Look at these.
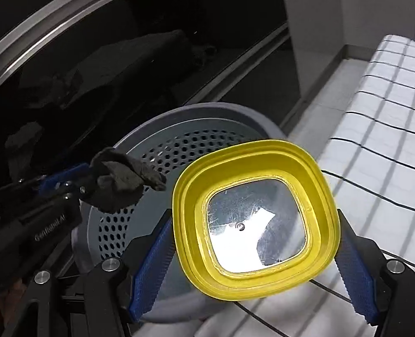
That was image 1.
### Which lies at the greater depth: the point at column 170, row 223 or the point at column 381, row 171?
the point at column 381, row 171

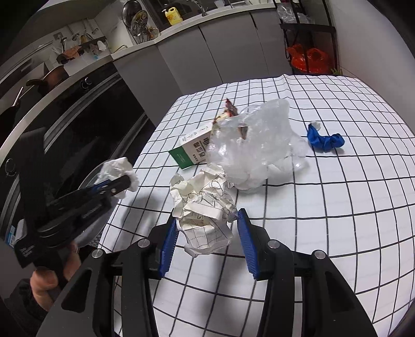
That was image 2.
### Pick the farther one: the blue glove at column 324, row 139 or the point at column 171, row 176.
the point at column 171, row 176

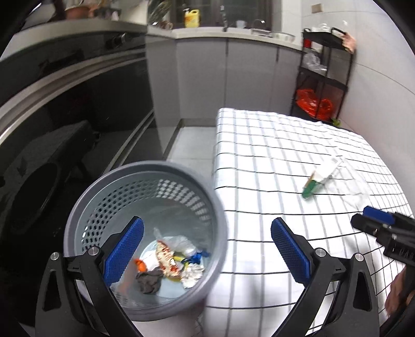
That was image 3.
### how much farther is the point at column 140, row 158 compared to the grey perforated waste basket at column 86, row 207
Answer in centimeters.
around 38.8 cm

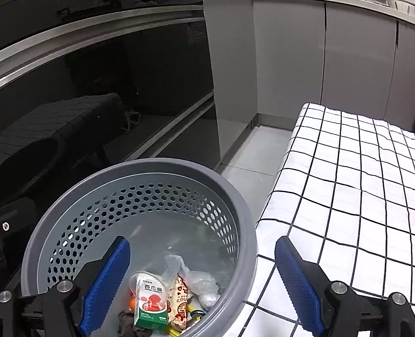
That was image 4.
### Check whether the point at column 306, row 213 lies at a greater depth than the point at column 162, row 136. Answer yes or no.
no

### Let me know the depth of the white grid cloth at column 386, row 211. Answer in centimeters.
around 21.8 cm

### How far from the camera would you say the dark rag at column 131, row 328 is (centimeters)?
around 29.3 cm

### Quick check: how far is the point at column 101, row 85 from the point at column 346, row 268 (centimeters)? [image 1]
around 39.6 cm

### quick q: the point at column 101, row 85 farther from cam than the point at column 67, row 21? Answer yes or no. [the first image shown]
yes

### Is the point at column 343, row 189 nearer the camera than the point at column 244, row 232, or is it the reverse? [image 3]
the point at column 244, row 232

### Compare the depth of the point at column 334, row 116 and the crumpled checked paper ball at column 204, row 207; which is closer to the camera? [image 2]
the crumpled checked paper ball at column 204, row 207

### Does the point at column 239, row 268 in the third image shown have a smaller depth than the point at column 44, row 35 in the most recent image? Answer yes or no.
yes

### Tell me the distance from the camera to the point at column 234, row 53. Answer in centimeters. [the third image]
around 85.2 cm

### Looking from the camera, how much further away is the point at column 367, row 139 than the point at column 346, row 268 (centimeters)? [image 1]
around 14.2 cm

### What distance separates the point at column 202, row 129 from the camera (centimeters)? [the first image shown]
around 35.5 cm

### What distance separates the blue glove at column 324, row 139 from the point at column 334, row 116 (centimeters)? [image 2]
around 11.3 cm

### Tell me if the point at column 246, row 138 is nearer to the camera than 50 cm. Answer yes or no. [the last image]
no

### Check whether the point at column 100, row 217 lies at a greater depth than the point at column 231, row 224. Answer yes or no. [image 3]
yes

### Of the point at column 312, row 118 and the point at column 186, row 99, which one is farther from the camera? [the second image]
the point at column 186, row 99

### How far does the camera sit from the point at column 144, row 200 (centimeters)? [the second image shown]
around 27.4 cm

